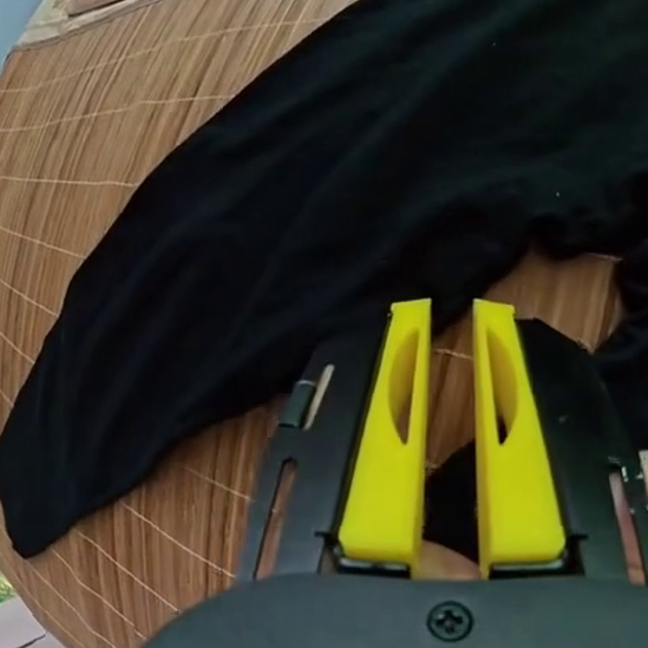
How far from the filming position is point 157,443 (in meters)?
0.293

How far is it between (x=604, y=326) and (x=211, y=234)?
0.260 m

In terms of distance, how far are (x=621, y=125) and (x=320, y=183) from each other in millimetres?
189

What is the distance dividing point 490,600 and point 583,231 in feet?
0.612

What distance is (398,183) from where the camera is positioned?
21.8 cm

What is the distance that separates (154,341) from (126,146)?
196 mm

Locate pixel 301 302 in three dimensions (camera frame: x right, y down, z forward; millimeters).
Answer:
(-14, -13, 235)

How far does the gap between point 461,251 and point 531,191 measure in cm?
5.2

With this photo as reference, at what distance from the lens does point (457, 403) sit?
0.203 m

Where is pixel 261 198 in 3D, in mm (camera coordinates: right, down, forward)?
(-45, -83, 262)

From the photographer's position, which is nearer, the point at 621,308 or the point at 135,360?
the point at 621,308

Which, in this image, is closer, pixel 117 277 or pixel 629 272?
pixel 629 272

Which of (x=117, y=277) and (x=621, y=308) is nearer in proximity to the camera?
(x=621, y=308)

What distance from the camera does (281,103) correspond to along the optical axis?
0.260 metres

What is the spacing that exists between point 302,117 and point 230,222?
0.086 m

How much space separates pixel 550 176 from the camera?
179 millimetres

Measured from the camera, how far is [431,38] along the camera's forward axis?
8.44 inches

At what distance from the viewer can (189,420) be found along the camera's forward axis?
0.278 metres

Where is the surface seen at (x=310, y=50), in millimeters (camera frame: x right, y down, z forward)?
(-23, -200, 255)

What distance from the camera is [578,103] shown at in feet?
0.572

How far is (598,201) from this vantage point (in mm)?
162
